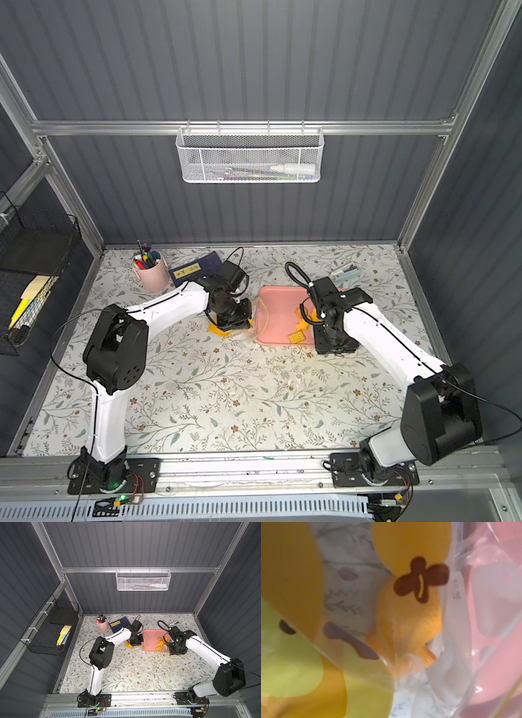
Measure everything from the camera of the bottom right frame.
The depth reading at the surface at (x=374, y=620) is 0.111 m.
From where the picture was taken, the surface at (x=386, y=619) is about 0.107 m away.
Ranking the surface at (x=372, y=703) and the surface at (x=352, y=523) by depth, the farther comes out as the surface at (x=372, y=703).
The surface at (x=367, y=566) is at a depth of 0.101 m.
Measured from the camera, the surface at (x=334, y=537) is 0.095 m away.
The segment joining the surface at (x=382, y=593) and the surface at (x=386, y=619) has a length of 0.012 m.
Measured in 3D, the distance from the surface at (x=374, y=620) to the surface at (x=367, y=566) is 0.026 m.
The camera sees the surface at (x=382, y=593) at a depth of 0.105 m.
